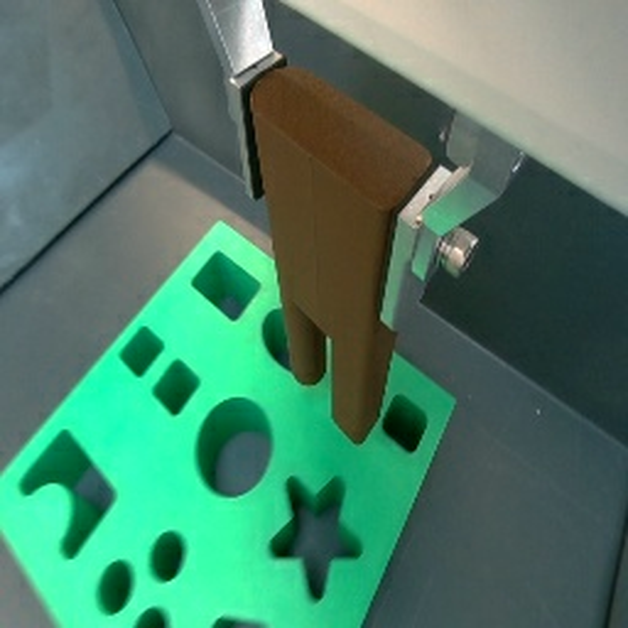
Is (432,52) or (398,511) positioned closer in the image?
(432,52)

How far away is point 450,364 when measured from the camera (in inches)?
13.20

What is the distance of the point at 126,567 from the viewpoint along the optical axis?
9.38 inches

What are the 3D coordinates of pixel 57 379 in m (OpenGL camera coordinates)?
(-0.223, -0.044, -0.339)

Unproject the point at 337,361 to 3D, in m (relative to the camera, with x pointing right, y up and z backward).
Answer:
(0.014, -0.017, -0.183)

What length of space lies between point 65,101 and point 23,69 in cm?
4.0

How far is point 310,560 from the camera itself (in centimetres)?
26.8

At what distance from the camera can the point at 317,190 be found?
0.126 meters

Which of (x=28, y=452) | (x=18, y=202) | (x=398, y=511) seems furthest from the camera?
(x=18, y=202)

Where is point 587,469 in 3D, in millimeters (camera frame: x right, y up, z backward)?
(217, -91, -294)

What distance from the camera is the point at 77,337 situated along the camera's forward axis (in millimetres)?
357

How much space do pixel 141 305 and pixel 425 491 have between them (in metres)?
0.285

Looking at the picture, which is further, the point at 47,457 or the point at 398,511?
the point at 47,457

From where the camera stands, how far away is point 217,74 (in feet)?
1.263

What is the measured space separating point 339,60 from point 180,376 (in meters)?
0.219

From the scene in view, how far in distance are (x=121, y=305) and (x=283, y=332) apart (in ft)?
0.549

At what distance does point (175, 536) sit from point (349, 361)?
0.498 feet

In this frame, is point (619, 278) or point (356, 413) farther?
point (619, 278)

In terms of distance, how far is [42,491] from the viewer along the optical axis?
248 millimetres

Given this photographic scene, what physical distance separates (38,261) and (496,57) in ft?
1.508

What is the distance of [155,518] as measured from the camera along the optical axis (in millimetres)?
240

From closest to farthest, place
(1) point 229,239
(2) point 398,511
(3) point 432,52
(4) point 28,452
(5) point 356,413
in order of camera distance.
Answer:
1. (3) point 432,52
2. (5) point 356,413
3. (2) point 398,511
4. (4) point 28,452
5. (1) point 229,239

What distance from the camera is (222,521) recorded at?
9.37 inches
